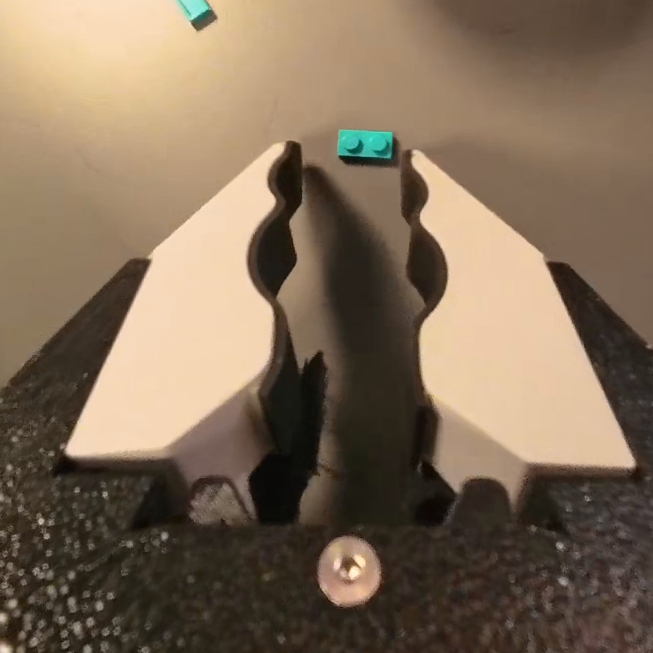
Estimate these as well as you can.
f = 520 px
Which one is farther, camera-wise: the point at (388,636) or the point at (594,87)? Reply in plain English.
Farther: the point at (594,87)
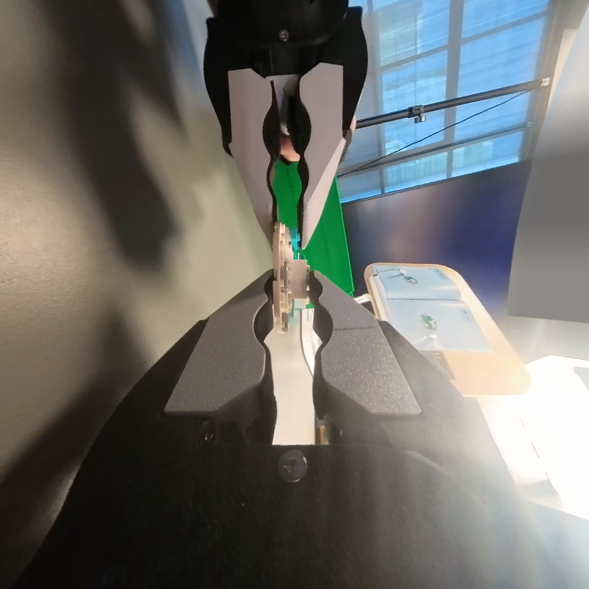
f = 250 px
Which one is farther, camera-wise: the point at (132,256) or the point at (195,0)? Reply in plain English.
Farther: the point at (195,0)
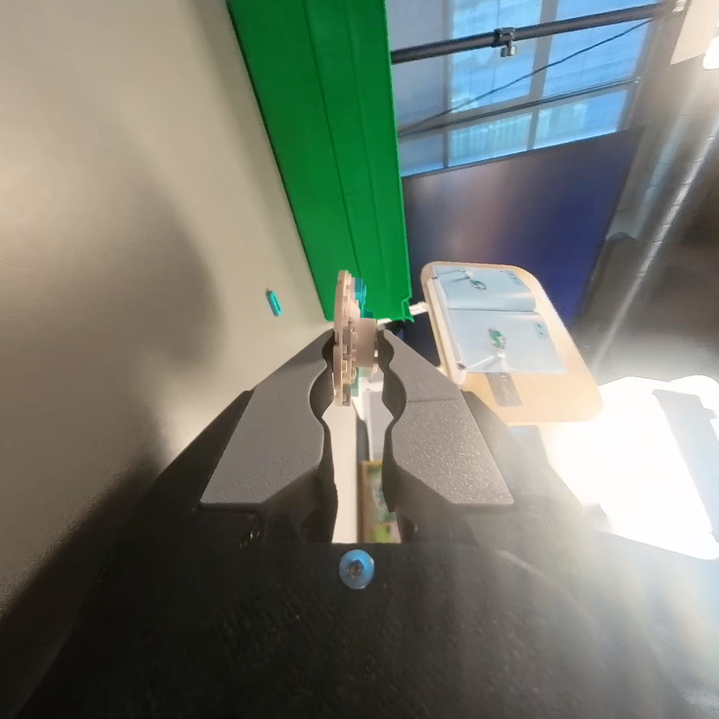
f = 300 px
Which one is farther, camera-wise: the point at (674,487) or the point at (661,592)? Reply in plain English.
Farther: the point at (661,592)
